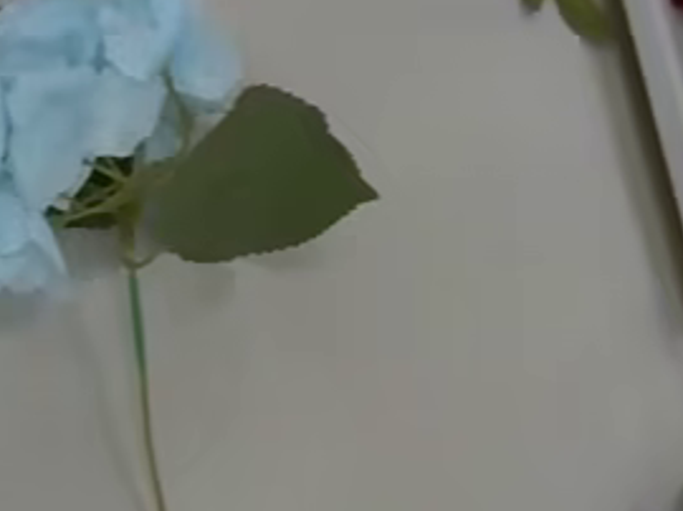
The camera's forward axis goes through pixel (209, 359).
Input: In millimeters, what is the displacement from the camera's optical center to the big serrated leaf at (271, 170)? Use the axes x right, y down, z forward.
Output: 27, -82, 432
